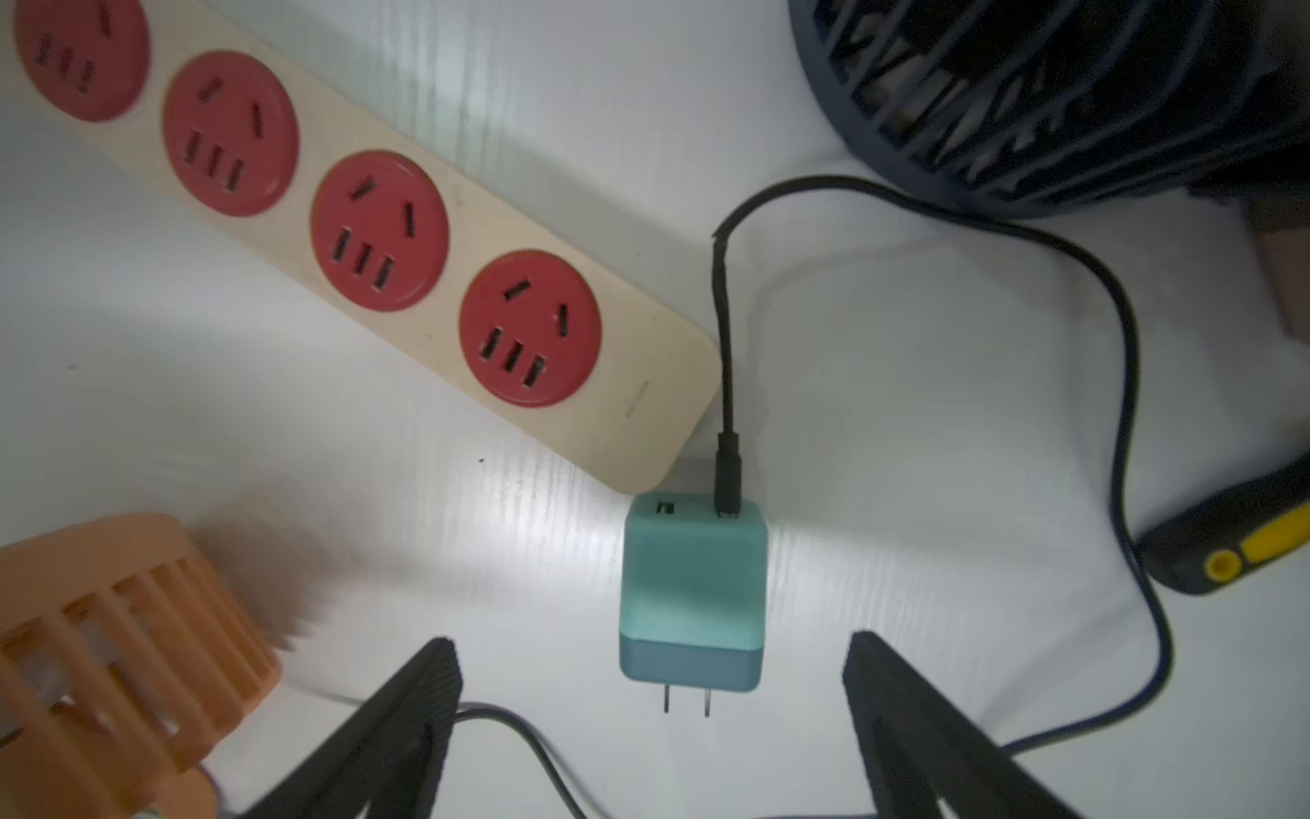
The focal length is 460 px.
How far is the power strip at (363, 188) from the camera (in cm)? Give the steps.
Actual size: about 4.5 cm
Opposite edges: (302, 284), (399, 135)
Size in the image = sqrt((399 - 302)^2 + (284 - 135)^2) = 178 px
Depth = focal length * actual size / size in the image = 460 * 4.5 / 178 = 11.6 cm
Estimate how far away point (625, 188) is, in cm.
13.8
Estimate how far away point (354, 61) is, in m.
0.140
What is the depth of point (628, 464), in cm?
12.5
